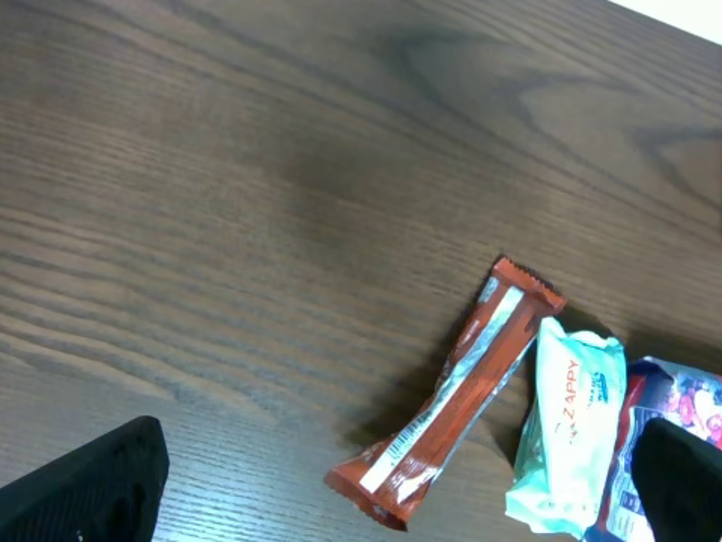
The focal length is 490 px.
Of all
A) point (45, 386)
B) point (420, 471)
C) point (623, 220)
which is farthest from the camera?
point (623, 220)

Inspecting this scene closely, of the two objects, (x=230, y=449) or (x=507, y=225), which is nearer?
(x=230, y=449)

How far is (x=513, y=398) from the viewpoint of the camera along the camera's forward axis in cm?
30.5

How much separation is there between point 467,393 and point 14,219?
0.273 meters

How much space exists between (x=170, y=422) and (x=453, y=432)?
15.8 centimetres

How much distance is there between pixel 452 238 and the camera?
1.034ft

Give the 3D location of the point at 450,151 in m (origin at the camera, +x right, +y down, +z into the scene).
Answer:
(0.060, -0.080, 0.323)

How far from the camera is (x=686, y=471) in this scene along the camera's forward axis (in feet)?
0.242

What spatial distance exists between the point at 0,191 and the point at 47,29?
10.2cm

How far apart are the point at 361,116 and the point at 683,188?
0.240 m

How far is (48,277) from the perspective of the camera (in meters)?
0.286

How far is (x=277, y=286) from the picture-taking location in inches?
11.77

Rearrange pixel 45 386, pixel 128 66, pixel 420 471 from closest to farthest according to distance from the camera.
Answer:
1. pixel 420 471
2. pixel 45 386
3. pixel 128 66

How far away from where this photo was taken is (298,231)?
1.001ft

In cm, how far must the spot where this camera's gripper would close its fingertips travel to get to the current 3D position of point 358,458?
17.7

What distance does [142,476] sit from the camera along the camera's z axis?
0.091m

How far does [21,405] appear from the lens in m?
0.276

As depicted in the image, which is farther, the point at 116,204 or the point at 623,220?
the point at 623,220

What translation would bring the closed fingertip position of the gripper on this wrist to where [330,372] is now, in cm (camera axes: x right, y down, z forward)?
(-2.5, 2.7, 20.0)

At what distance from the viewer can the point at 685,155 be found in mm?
344

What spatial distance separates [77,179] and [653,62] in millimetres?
404

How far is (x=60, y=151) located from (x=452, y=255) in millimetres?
241

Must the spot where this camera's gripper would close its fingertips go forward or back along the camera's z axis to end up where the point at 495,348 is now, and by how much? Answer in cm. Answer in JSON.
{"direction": "forward", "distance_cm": 18.6}

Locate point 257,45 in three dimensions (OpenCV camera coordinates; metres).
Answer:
(-0.066, -0.144, 0.318)

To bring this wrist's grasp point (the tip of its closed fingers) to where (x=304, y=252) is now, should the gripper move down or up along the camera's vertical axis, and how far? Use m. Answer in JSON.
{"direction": "up", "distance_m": 0.045}

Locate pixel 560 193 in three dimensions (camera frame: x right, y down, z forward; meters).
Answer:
(0.138, -0.054, 0.328)
